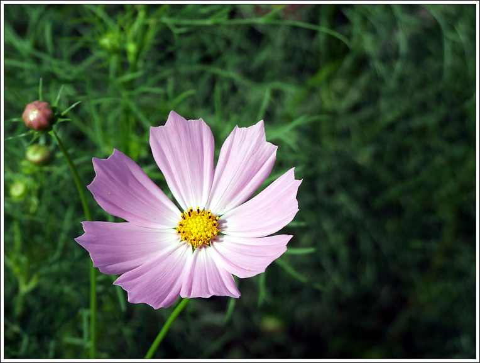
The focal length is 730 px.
The pink petal at (122, 244) is roughly 16 mm across.
The true width of the flower disc florets is 15 mm.
The pink cosmos flower is roughly 77 mm across.
distance from the pink cosmos flower at (201, 218) to the flower disc florets at (198, 227) is roughly 4 mm
Taking its longest dimension, the pink petal at (122, 244) measures about 33 mm.
